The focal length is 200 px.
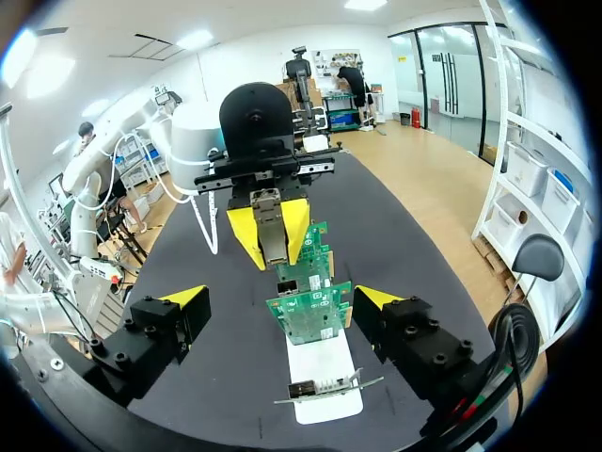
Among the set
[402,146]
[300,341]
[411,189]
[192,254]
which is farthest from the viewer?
[402,146]

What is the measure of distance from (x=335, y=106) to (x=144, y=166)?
442.9 centimetres

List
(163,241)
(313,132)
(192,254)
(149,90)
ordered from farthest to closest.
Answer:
(149,90) > (313,132) > (163,241) > (192,254)

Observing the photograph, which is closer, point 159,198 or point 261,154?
point 261,154

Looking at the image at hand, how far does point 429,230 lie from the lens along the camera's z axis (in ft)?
4.090

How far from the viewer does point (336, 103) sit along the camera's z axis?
11.437ft

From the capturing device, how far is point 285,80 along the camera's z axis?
9.694 ft

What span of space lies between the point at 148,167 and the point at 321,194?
15.164ft

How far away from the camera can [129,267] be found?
1618mm

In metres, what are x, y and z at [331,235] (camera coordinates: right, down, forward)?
(0.085, 0.032, 0.389)

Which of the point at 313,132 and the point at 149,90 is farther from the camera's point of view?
the point at 149,90

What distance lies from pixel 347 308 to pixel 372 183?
0.432 meters

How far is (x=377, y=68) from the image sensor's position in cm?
310.9

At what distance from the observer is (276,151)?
0.182 m

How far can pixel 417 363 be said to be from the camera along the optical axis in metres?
0.040

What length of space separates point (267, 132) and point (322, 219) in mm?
291

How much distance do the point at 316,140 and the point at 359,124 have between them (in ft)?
6.092

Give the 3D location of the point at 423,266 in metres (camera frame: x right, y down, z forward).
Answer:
(0.229, 0.080, 0.275)

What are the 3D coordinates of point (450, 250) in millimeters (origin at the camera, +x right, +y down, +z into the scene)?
(1139, 213, 1050)

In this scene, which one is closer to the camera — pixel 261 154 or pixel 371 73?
pixel 261 154

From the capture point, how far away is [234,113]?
15.4 centimetres

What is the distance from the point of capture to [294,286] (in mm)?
142

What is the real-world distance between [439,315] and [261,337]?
266 millimetres
